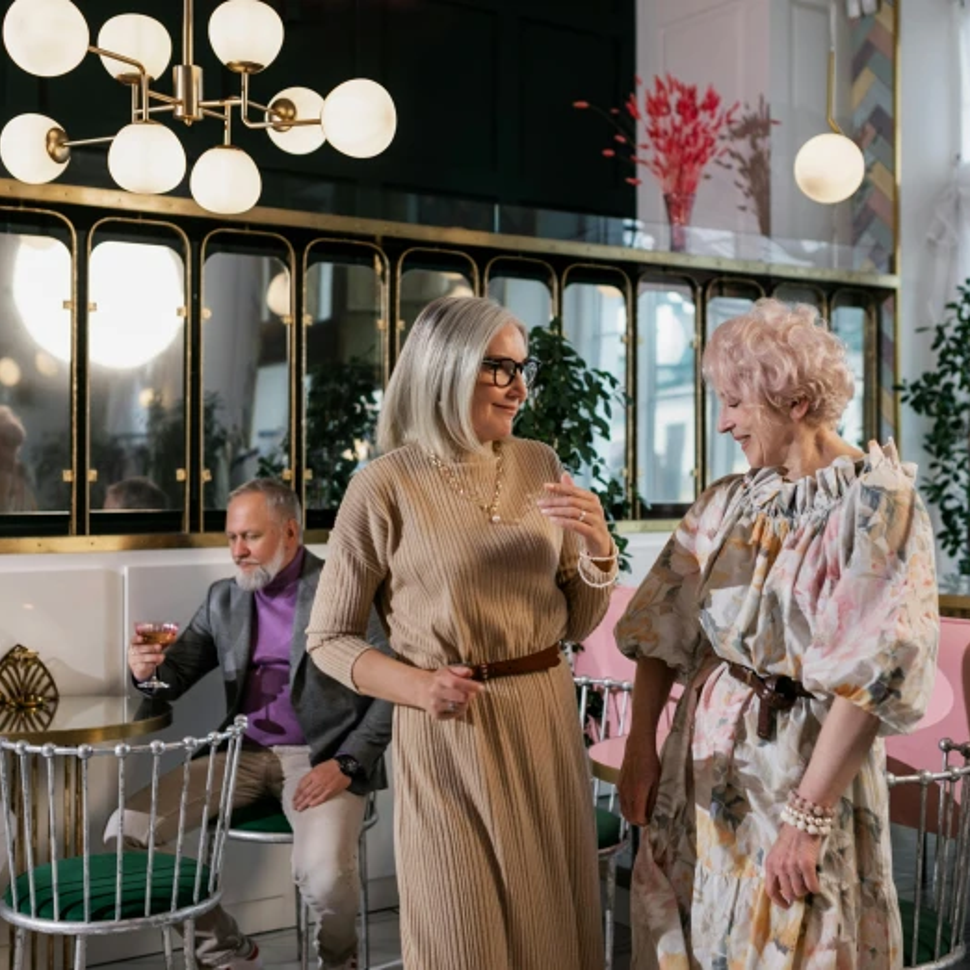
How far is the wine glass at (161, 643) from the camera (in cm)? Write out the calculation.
Endpoints: (155, 622), (155, 693)
Real size ≈ 18.9 cm
Size in the image = 693 - 622 = 71 px
Focal length ≈ 1450 px
Distance = focal length * real size / size in the image = 1450 * 18.9 / 71 = 386.0 cm
